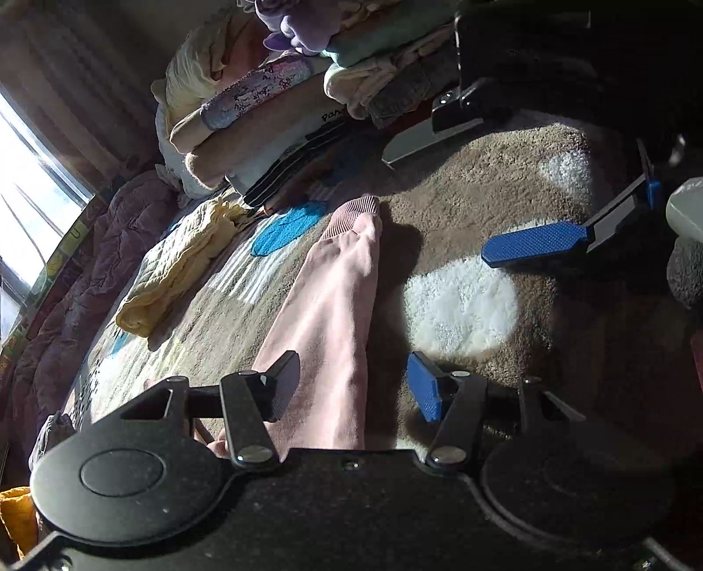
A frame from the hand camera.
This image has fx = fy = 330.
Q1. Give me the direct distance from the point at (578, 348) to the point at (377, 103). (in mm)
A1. Straight line: 276 millimetres.

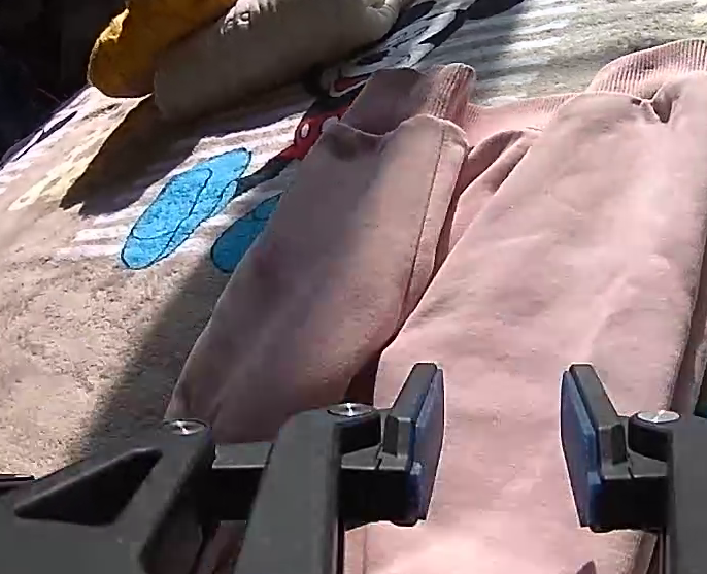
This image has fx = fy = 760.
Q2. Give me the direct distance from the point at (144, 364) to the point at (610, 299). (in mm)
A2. Straight line: 212 millimetres.

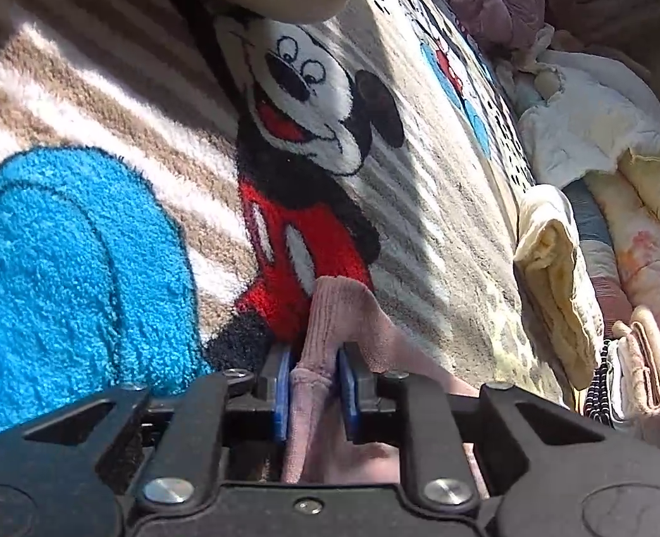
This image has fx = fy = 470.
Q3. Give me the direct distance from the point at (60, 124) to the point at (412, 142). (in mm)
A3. Straight line: 271 millimetres.

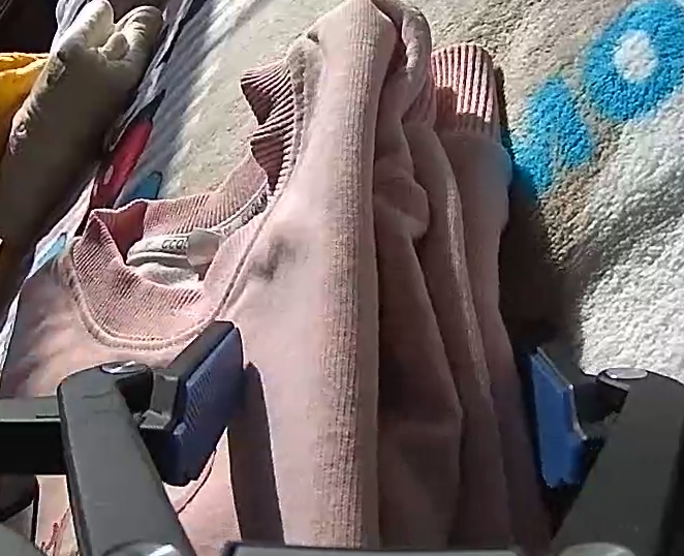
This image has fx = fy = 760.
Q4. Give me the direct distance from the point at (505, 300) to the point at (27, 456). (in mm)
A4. Straight line: 90 millimetres.

